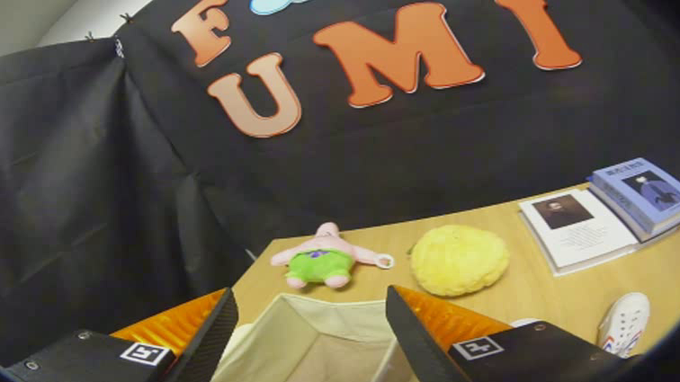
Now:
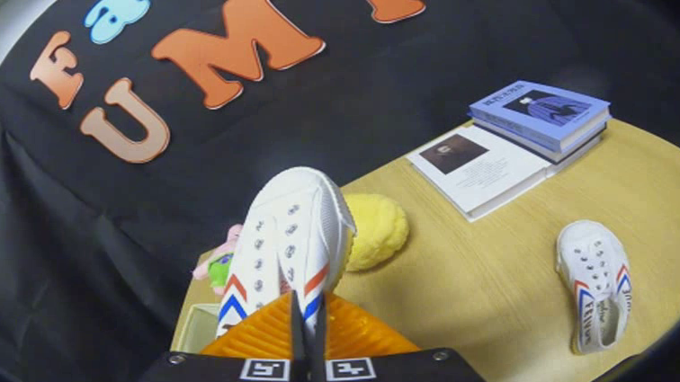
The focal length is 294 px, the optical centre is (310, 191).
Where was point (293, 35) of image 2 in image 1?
[458, 58]
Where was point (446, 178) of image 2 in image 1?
[551, 233]
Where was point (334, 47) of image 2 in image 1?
[490, 79]
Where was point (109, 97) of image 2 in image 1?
[252, 67]
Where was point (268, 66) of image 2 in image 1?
[424, 82]
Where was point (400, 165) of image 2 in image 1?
[509, 209]
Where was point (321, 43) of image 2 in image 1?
[481, 73]
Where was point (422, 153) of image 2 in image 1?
[534, 204]
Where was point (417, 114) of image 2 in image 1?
[540, 164]
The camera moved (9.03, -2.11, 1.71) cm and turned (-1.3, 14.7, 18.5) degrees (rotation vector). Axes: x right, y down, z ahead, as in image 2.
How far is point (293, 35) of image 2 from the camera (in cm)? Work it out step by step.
Same point in image 1: (458, 58)
Lens distortion: too large to triangulate
Depth: about 59.5 cm
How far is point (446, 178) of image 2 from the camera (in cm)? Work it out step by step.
Same point in image 1: (551, 233)
Lens distortion: too large to triangulate
Depth: about 46.8 cm
